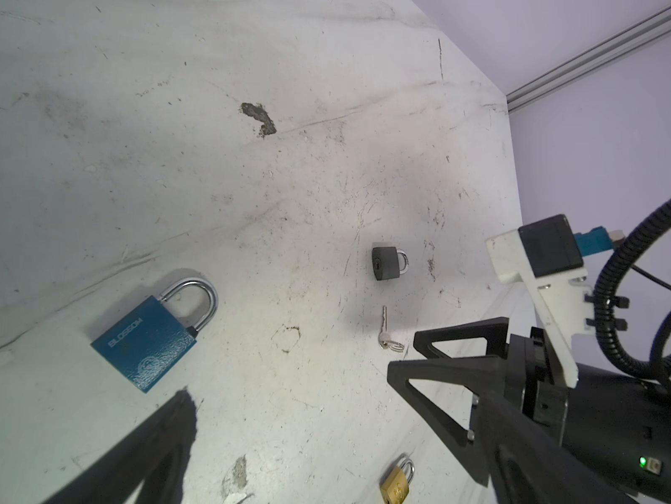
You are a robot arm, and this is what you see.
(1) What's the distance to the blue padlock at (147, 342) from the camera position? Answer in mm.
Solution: 156 mm.
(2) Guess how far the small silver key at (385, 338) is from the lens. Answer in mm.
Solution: 291 mm.
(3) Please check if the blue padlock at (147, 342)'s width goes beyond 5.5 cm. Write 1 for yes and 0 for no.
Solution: 0
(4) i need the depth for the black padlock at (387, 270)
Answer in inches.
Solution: 11.5 in.
